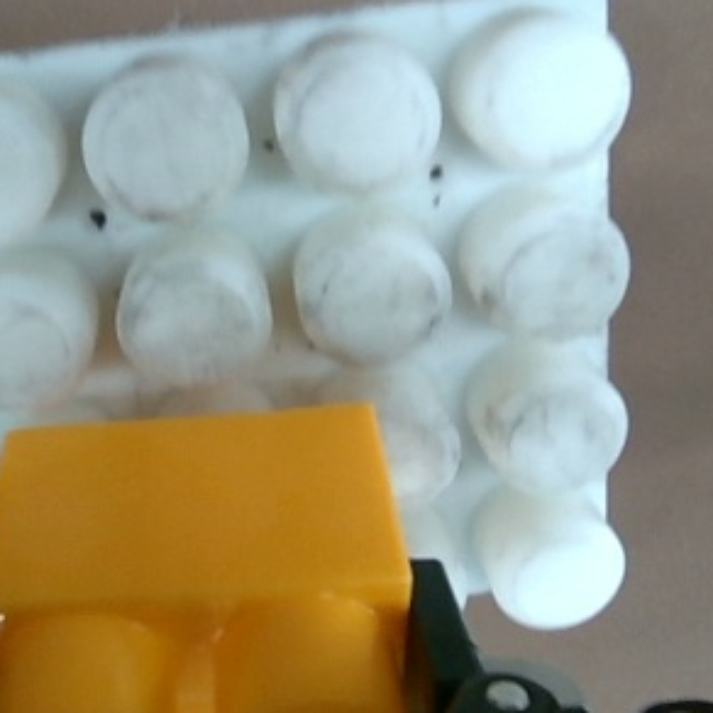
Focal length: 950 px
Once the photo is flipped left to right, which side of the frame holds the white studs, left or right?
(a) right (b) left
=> a
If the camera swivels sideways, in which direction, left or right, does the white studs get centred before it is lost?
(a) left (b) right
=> a
